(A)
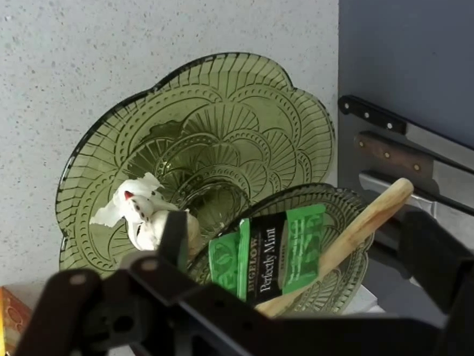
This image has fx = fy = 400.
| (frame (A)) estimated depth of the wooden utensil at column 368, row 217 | 31.9cm |
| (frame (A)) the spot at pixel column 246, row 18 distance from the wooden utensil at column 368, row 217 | 26.8cm |
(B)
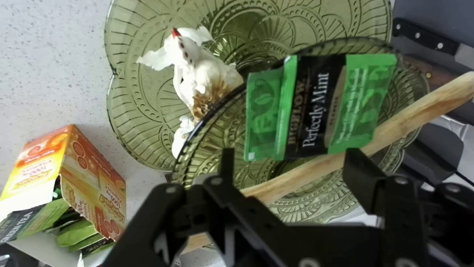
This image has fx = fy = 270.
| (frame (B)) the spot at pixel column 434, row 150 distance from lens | 41.5cm |
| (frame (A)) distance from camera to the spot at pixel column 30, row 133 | 38.2cm |
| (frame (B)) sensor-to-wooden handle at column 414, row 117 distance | 19.1cm |
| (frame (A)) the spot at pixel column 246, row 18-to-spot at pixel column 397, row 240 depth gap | 12.0cm |
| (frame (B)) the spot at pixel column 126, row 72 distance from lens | 24.2cm |
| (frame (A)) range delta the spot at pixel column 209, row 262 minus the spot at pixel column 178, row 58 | -17.3cm |
